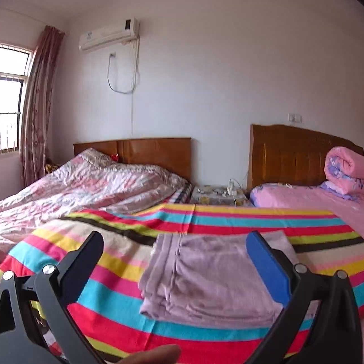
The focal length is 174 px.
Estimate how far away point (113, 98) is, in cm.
176.2
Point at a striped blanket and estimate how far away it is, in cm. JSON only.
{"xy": [126, 268], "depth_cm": 35.4}
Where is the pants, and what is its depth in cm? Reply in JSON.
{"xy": [212, 274], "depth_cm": 27.2}
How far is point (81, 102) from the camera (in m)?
1.831
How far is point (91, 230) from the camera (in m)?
0.455
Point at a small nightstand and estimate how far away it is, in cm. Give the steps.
Position in the image: (215, 196)
Edges: (192, 194), (245, 196)
Apparent size = √((245 - 192)² + (196 - 194)²) = 53 px
Actual size ≈ 47.7 cm
Depth = focal length · actual size / apparent size = 174 · 47.7 / 53 = 156.6 cm
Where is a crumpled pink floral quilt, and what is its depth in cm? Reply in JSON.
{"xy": [64, 196], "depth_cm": 118.2}
